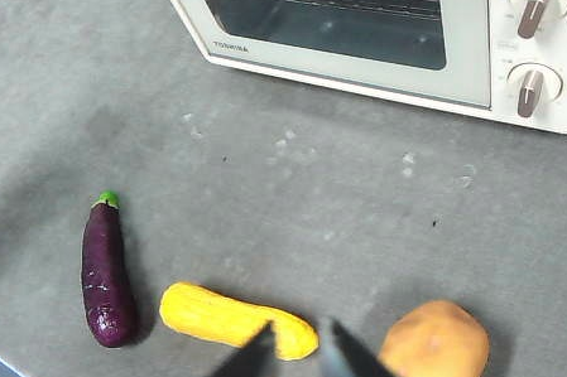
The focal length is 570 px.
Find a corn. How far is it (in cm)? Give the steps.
Location: (222, 317)
Opposite edges: (160, 301), (316, 346)
Span in the image = sqrt((316 - 160)**2 + (346 - 301)**2) = 162 px
Actual span ~ 13.1 cm
Distance from the camera = focal length * actual span / span in the image = 570 * 13.1 / 162 = 46.1 cm
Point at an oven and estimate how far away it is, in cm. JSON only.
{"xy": [418, 10], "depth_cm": 40.2}
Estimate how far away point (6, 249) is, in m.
0.580
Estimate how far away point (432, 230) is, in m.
0.457
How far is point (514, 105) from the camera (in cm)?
43.2
